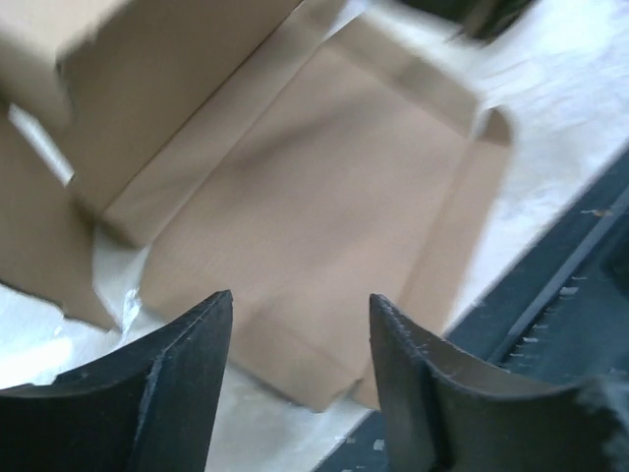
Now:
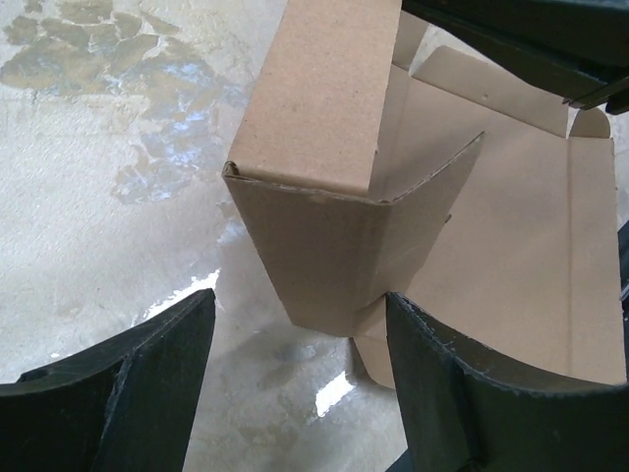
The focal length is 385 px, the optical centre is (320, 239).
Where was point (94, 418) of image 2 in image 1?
on the gripper
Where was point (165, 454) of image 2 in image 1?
on the gripper
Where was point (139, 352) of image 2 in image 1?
on the gripper
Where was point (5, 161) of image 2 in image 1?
out of view
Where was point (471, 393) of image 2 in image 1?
on the gripper
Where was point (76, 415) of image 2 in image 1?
on the gripper
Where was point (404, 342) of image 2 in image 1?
on the gripper
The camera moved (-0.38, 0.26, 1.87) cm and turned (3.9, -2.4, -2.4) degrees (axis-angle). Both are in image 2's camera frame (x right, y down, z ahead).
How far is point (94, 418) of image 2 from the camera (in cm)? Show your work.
Same point in image 1: it moves with the camera, so can't triangulate
Depth: about 6.9 cm
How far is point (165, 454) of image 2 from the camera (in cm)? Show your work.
Same point in image 1: it moves with the camera, so can't triangulate
Depth: about 10.1 cm
